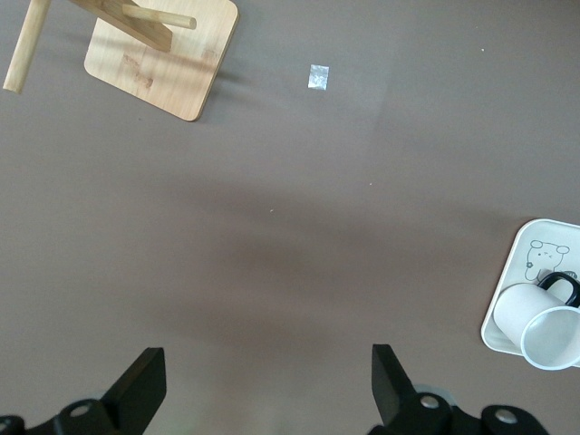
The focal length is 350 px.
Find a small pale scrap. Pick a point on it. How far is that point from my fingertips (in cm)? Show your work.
Where the fingertips would meet: at (270, 354), depth ≈ 16.4 cm
Small pale scrap: at (317, 78), depth ≈ 46.2 cm
Ahead = object depth − fingertip depth = 46.2 − 16.4 = 29.8 cm
Right of the fingertips ≈ 4.3 cm
Down from the fingertips ≈ -25.1 cm
Straight-line distance = √(ahead² + right² + down²) = √(29.8² + 4.3² + (-25.1)²) = 39.2 cm
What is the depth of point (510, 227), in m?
0.509
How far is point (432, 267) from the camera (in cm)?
52.5
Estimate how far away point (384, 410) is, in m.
0.129
